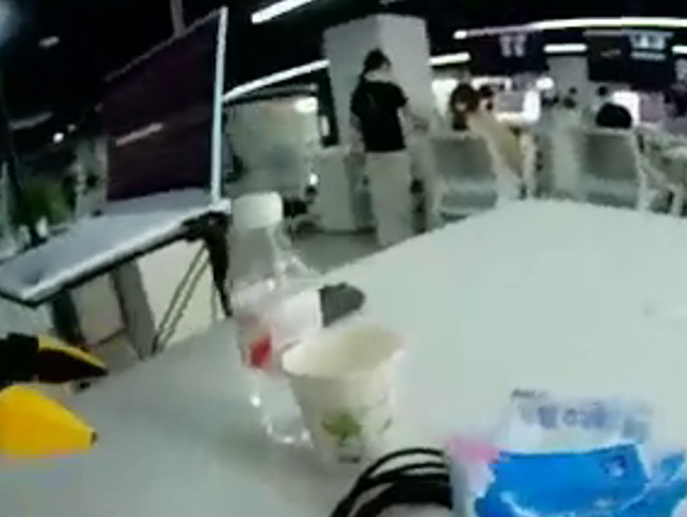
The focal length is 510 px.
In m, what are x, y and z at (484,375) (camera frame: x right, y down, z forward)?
(0.120, 0.095, 0.415)

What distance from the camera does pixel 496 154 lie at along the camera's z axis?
2.741 m

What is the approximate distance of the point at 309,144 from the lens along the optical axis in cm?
526.7

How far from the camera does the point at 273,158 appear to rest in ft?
17.245

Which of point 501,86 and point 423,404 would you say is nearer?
point 423,404

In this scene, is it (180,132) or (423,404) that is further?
(180,132)

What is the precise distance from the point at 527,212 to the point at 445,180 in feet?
6.404

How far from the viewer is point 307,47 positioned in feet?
18.158

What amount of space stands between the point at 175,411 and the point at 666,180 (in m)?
2.857

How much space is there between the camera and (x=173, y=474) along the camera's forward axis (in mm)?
339

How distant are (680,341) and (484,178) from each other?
8.092 ft

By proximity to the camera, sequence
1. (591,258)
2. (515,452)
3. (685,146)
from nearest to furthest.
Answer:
(515,452) → (591,258) → (685,146)

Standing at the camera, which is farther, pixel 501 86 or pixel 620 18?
pixel 620 18

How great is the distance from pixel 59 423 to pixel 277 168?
518.3cm

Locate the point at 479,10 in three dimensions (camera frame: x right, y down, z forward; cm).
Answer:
(146.8, -285.5, 515.0)

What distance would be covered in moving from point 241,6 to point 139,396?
16.823 feet

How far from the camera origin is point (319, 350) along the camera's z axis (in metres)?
0.335

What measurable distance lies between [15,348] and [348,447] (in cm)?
21.8

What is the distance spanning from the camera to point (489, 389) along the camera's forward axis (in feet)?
1.279

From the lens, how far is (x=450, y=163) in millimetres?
2884

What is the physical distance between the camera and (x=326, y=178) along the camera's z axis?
4.464 metres

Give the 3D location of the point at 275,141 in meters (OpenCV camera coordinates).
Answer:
(-0.690, -1.240, 5.259)

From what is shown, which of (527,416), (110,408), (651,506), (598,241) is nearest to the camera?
(651,506)
